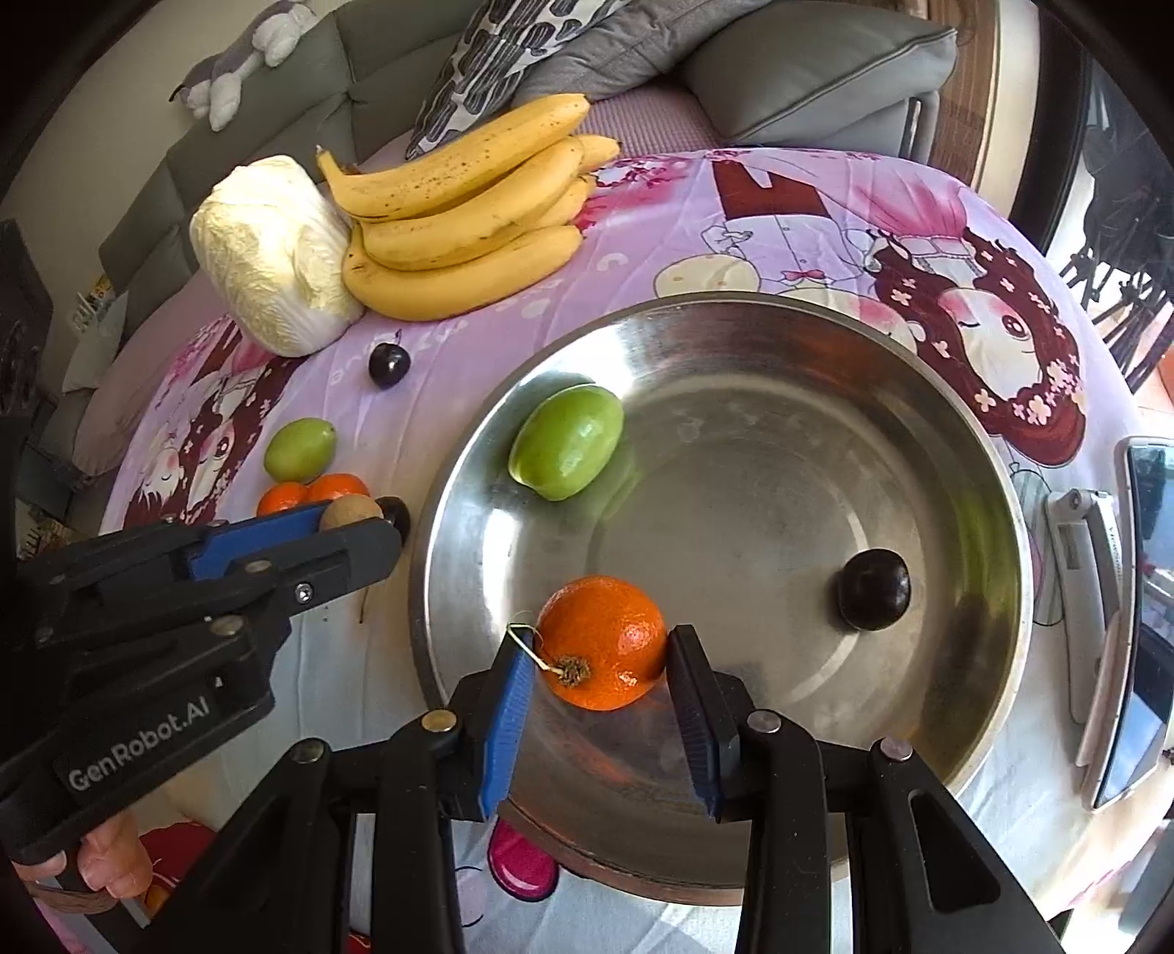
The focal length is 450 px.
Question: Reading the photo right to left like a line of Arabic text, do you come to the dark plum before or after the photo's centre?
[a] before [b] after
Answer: a

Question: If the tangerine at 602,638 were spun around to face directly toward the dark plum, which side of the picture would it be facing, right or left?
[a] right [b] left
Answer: a

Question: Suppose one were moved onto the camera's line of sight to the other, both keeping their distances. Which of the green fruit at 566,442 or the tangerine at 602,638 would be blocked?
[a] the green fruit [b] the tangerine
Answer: a

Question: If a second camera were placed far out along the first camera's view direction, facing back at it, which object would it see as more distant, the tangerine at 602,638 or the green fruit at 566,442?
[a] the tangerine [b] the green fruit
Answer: a

